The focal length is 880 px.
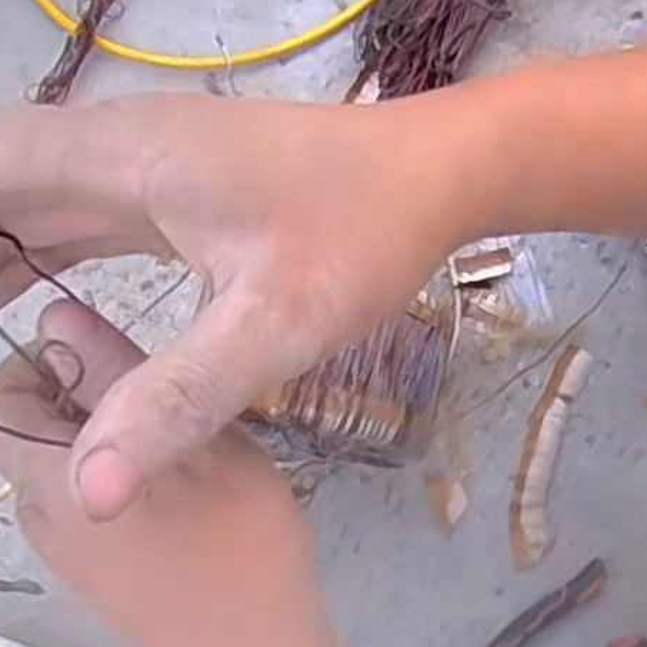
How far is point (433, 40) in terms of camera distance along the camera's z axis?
0.665 metres

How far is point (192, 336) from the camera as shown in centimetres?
19.4

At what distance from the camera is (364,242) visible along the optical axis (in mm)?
203

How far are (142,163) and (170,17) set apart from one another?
600 millimetres

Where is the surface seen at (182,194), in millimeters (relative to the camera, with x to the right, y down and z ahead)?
(-31, -29, 196)

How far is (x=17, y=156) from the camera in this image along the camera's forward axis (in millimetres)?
195

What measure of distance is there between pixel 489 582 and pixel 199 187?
48.5cm

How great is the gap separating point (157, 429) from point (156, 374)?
1.1 centimetres

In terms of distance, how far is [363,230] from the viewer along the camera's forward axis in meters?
0.203

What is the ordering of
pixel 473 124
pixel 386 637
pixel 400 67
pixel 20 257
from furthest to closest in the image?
pixel 400 67
pixel 386 637
pixel 20 257
pixel 473 124

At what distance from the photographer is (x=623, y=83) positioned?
234 mm

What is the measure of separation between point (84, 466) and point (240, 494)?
6.6 cm

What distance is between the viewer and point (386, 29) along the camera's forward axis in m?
0.684

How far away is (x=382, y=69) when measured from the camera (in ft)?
2.271

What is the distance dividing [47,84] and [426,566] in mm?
467

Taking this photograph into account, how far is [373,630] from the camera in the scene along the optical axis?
595mm

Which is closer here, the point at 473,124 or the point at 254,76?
the point at 473,124

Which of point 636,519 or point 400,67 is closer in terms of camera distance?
point 636,519

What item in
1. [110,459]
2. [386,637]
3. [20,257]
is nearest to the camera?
[110,459]

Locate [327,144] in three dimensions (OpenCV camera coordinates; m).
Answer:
(0.001, -0.043, 0.207)

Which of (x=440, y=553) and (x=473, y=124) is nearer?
(x=473, y=124)

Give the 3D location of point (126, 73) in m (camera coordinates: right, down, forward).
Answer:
(-0.159, -0.204, 0.719)

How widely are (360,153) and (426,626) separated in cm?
46.5
